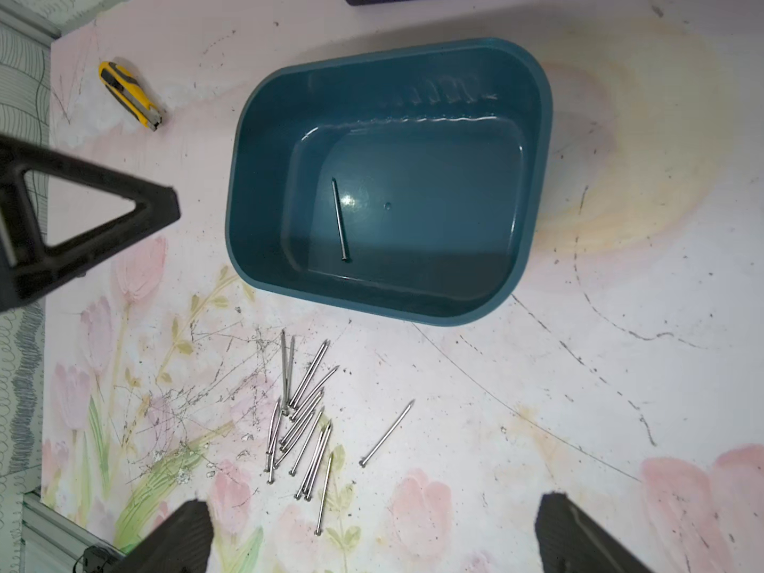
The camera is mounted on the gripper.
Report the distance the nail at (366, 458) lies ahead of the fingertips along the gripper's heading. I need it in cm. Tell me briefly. It's 16.8 centimeters.
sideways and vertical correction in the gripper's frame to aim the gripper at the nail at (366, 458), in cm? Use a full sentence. The gripper should go 0.5 centimeters to the left and 16.2 centimeters down.
